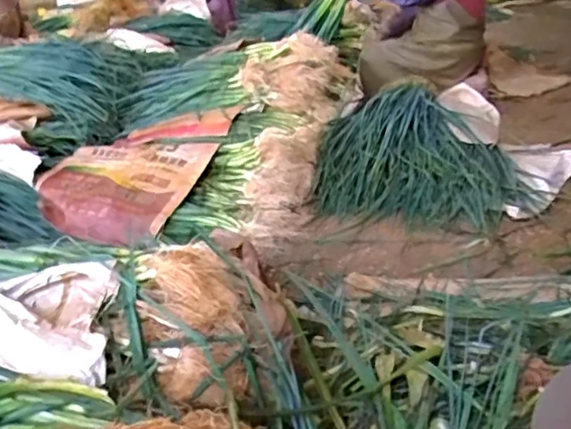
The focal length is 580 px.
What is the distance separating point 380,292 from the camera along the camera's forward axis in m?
1.388

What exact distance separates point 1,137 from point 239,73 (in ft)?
2.783

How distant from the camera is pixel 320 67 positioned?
2014 mm

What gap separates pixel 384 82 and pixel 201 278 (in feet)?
6.761

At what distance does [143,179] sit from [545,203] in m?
1.218

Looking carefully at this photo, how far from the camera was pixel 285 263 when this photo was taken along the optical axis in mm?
1595

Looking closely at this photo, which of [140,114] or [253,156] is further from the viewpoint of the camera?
[140,114]

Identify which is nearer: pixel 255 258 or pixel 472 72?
pixel 255 258

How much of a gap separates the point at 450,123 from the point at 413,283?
836 mm

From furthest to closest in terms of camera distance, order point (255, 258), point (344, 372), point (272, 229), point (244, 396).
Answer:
point (272, 229)
point (255, 258)
point (344, 372)
point (244, 396)

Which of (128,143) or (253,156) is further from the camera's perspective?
(128,143)

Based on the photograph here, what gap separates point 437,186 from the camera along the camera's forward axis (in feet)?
5.919

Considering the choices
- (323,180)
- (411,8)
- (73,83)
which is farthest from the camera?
(411,8)

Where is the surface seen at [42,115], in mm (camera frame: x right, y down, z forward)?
(-861, -350, 2062)

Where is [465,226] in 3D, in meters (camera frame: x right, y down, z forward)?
(0.518, 0.035, 1.674)

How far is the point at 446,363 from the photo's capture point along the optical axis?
3.044 ft

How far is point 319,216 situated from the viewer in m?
1.814

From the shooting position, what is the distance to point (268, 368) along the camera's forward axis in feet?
2.503

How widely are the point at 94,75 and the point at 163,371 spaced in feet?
5.759

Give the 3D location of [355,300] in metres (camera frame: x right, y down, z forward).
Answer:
(0.162, 0.199, 1.343)

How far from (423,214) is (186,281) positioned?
1.172 metres

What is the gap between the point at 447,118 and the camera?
6.795 ft

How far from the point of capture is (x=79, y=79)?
2086mm
